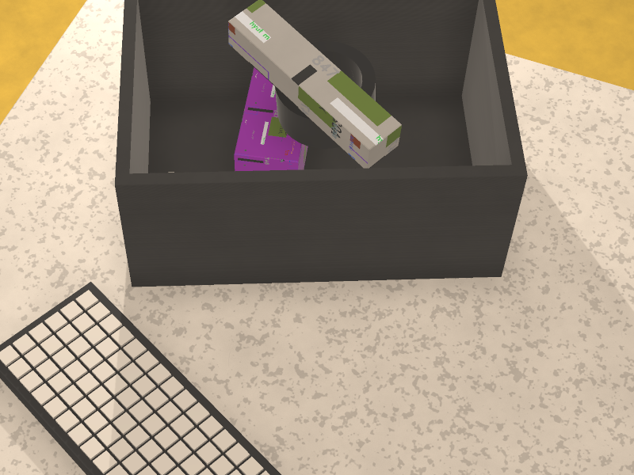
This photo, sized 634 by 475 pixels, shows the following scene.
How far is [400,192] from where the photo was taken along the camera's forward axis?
47.22 inches

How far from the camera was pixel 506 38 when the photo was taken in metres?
2.708

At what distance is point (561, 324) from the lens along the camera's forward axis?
1.295 m

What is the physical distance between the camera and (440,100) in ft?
4.790

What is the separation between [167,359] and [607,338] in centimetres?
43.9

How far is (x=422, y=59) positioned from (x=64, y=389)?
0.529 meters

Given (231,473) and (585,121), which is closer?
(231,473)

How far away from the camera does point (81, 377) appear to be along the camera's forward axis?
1229mm

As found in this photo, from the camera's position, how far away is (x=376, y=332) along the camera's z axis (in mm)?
1283

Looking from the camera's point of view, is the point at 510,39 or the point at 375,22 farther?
the point at 510,39

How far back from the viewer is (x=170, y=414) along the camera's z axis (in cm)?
120.6

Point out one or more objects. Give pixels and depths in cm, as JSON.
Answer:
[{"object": "box", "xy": [314, 84], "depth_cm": 124.9}]

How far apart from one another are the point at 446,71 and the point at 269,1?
0.227 metres

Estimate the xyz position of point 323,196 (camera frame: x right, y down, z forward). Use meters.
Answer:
(0.006, -0.038, 1.198)

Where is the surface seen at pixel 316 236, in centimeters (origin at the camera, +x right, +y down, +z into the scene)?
(0.0, -0.1, 125.0)

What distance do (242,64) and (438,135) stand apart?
0.231 meters

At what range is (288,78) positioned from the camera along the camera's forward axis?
125.6 centimetres
